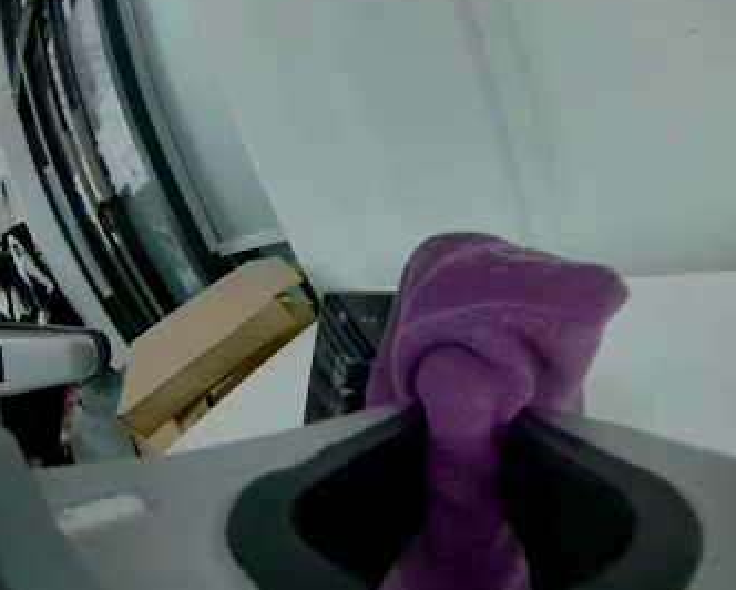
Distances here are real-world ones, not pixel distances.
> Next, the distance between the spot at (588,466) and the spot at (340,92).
41.9 cm.
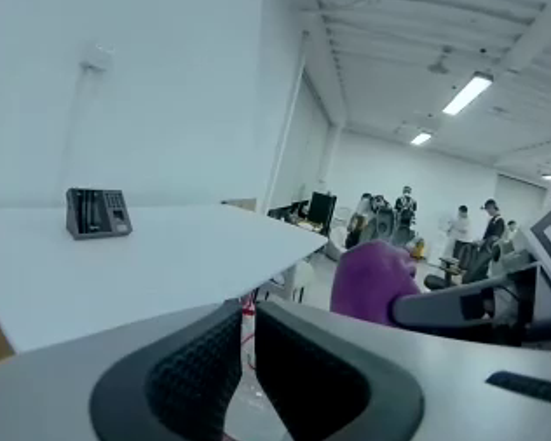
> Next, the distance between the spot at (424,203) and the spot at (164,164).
518.5 cm.
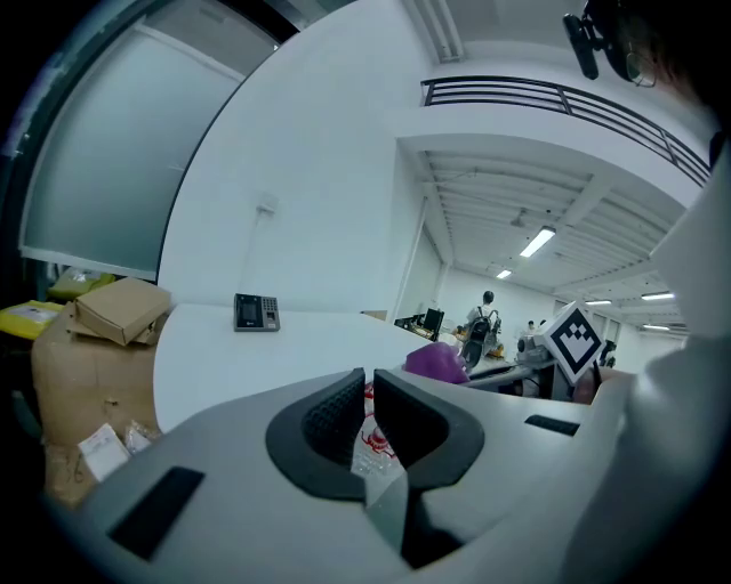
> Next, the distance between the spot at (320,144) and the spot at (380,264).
117.7 cm.
